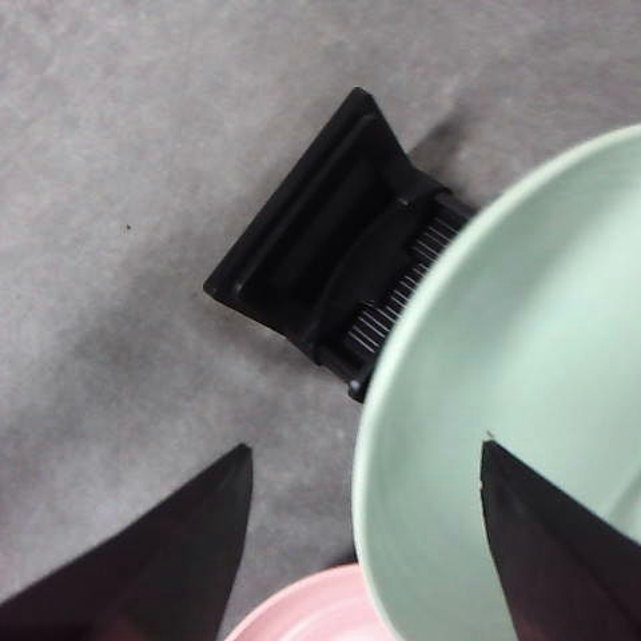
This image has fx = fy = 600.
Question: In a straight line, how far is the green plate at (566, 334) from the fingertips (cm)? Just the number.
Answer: 11.1

